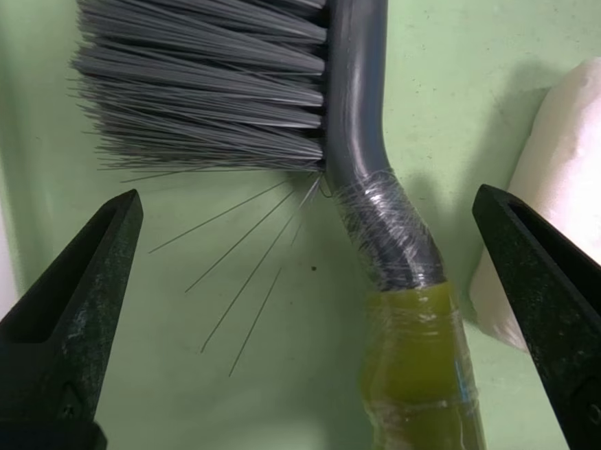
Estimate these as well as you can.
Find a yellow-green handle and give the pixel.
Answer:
column 417, row 376
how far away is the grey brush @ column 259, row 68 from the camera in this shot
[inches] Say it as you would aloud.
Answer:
four inches
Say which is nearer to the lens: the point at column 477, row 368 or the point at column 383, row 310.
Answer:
the point at column 383, row 310
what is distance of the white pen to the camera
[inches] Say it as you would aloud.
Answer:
no white pen in view
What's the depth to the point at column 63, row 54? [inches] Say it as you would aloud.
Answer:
six inches
